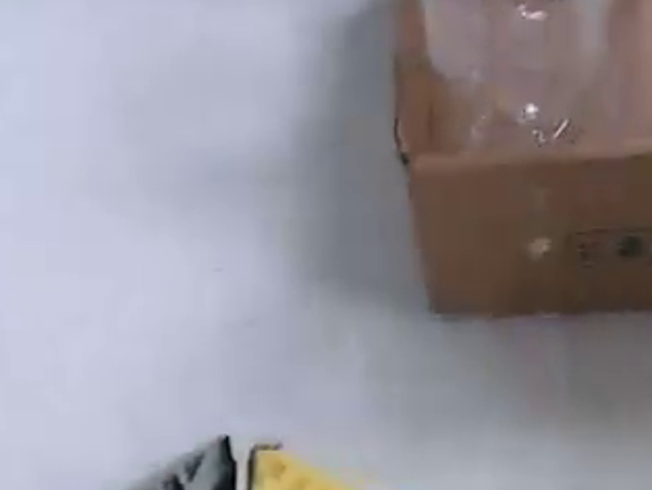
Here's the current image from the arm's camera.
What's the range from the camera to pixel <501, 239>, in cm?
about 22.9 cm
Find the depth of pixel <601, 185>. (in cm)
about 21.3 cm
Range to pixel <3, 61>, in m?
about 0.366 m
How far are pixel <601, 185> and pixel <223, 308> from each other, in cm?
about 11.2 cm
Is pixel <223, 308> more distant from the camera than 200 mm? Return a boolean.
true
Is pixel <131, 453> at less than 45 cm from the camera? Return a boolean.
true
